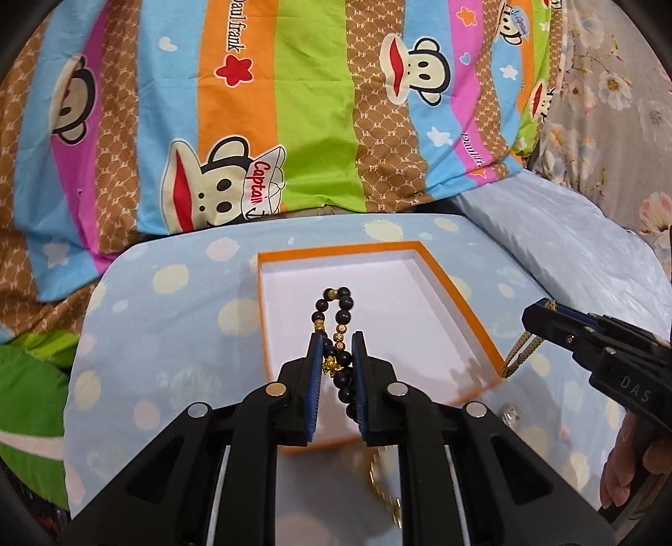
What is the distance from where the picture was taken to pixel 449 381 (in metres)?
0.217

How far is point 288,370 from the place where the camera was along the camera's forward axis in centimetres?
8.9

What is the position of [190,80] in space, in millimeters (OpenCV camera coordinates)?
(-229, -306, 275)

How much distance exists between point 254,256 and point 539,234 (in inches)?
20.67

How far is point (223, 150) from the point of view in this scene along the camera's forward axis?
34.7 cm

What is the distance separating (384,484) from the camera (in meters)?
0.145

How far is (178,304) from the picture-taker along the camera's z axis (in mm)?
251

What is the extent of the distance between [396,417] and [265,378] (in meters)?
0.171

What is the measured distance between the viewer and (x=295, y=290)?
28.7 cm

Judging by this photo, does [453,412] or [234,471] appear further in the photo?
[453,412]

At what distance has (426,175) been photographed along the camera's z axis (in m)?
0.469

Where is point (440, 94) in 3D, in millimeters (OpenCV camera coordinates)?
(250, -424, 470)

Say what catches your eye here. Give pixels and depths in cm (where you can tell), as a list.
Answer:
- orange-rimmed box (452, 285): 27.5 cm
- watch band (519, 358)
- light blue dotted cushion (168, 319): 23.4 cm
- dark bead bracelet (341, 308)
- striped cartoon blanket (294, 104): 37.4 cm
- small clear stone (511, 414)

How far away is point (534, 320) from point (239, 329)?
0.251 meters

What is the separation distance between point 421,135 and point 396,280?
356 mm

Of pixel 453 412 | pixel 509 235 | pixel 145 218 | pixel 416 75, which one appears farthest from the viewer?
pixel 416 75

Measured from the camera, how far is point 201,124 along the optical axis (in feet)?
1.023

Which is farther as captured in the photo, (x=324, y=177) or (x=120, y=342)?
(x=324, y=177)
